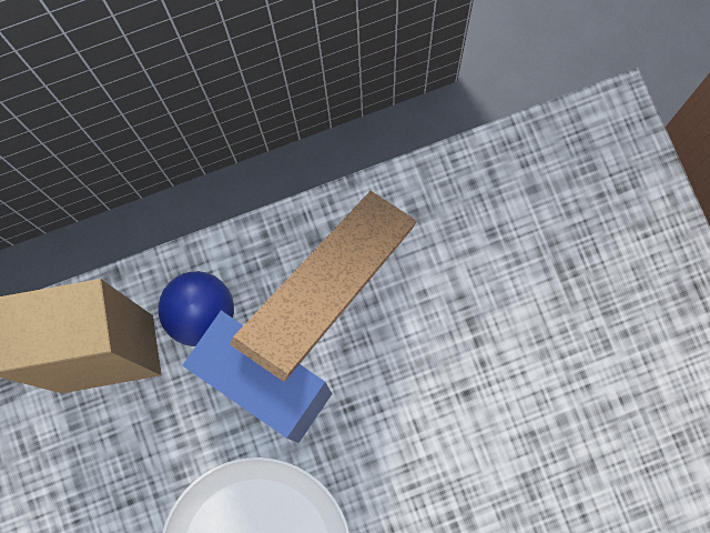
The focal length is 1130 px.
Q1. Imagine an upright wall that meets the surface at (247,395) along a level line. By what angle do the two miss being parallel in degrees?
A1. About 90°

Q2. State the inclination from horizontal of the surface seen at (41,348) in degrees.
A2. About 0°

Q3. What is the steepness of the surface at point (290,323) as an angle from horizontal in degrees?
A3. About 39°

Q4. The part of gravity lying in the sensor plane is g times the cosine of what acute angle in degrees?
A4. About 79°

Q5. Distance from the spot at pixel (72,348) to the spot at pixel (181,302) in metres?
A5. About 0.12 m

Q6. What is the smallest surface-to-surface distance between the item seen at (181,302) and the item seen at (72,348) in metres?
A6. About 0.01 m

